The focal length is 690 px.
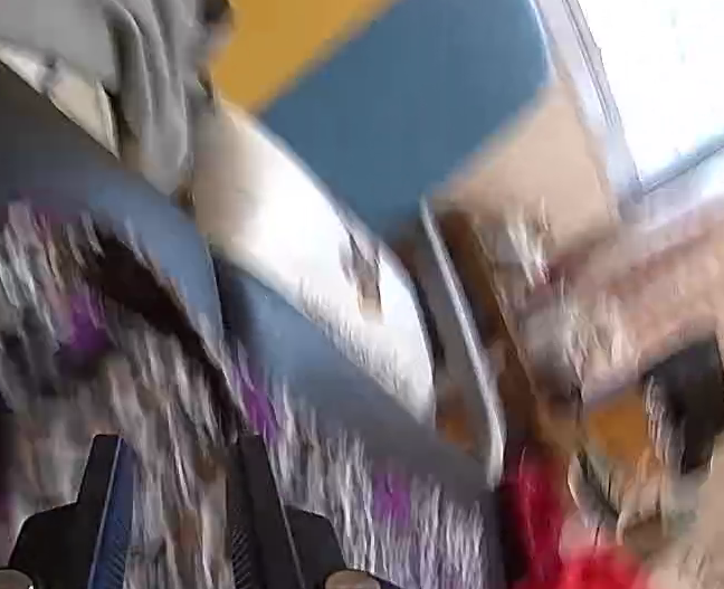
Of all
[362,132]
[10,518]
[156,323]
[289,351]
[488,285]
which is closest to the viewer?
[10,518]

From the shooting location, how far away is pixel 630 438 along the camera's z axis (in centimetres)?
228.9

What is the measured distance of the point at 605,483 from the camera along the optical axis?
1938 millimetres

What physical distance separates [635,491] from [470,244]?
129.0cm

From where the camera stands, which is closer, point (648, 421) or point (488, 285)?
point (488, 285)

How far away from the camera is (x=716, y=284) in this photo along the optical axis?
1730mm

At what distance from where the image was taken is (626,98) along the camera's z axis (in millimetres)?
1579

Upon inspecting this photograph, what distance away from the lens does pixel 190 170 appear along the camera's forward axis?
0.739 metres

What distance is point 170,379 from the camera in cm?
21.1

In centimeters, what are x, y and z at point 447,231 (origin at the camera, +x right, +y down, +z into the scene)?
(20.2, -14.2, 160.6)

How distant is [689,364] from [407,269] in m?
1.810

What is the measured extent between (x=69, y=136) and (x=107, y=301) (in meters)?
0.137

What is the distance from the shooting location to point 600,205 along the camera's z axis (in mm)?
1764

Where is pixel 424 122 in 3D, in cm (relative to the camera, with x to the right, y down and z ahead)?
(10.0, -25.6, 102.8)

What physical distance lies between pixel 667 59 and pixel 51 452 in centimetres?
172.4

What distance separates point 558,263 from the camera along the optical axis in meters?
1.858

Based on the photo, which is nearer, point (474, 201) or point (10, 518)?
point (10, 518)

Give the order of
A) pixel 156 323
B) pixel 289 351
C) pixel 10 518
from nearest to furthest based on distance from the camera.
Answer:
pixel 10 518 < pixel 156 323 < pixel 289 351

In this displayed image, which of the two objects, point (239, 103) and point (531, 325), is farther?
point (531, 325)

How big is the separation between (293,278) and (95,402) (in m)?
0.558

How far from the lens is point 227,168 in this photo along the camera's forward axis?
748mm

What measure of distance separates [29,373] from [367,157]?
90.6 centimetres

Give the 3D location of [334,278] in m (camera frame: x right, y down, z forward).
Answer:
(-0.031, -0.018, 0.796)
